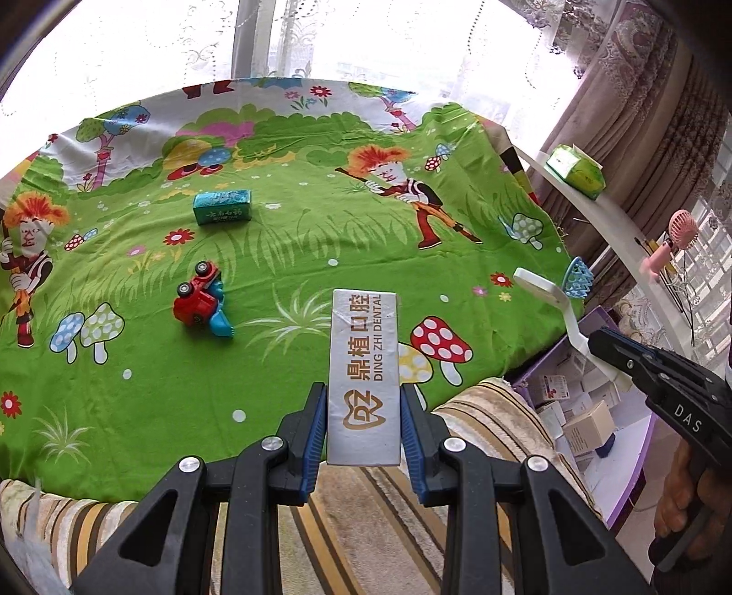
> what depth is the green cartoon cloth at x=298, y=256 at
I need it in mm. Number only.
286
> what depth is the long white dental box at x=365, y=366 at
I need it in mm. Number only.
118
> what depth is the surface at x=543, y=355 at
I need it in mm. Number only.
291
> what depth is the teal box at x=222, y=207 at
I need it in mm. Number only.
277
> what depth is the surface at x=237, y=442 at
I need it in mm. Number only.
174
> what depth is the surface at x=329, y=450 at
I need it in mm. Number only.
103
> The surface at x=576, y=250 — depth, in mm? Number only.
1001
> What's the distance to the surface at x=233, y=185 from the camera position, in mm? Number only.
352
